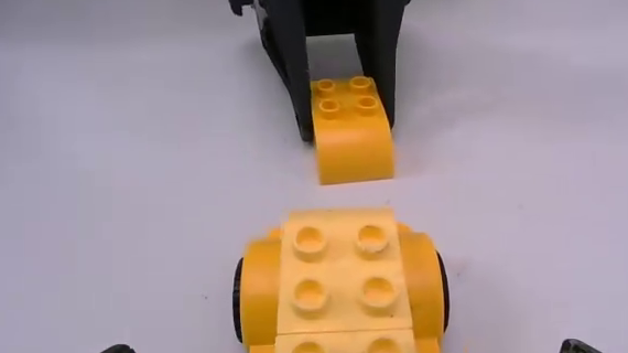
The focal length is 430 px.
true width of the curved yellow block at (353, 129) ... 3 centimetres.
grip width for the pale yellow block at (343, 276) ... 3 centimetres.
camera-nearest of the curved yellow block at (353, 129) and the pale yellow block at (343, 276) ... The pale yellow block.
